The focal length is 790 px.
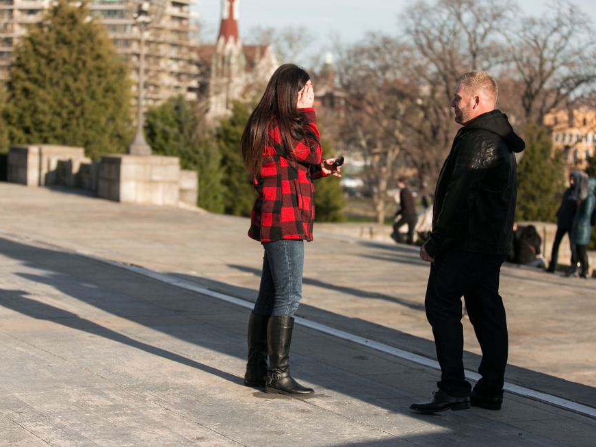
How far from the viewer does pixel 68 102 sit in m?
26.6

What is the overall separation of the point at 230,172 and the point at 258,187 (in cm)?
2407

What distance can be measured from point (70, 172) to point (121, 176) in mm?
4389

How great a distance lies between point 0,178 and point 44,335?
20.9 m

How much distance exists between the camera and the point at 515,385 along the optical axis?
5167 millimetres

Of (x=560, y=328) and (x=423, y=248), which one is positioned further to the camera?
(x=560, y=328)

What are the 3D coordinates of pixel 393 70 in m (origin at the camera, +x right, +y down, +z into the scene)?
(5.22, -8.41, 43.49)

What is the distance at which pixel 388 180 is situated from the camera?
50.4 m

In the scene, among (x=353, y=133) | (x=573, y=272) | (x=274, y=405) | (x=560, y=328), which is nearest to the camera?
(x=274, y=405)

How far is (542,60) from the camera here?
39671 mm

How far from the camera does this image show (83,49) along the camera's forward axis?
1067 inches

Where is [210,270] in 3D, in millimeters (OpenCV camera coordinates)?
(-1056, 569, 9580)

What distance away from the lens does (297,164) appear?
14.1ft

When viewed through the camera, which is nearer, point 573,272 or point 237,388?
point 237,388

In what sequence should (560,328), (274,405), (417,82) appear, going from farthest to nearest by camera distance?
(417,82) > (560,328) > (274,405)

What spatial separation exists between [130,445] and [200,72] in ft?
200

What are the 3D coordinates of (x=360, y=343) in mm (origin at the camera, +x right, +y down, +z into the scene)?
(473, 909, 6019)

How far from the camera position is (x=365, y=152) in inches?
1989

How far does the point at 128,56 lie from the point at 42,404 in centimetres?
5757

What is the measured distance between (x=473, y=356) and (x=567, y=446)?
235cm

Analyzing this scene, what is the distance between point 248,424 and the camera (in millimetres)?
3832

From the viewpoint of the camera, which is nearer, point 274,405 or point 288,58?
point 274,405

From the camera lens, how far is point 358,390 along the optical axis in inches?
182
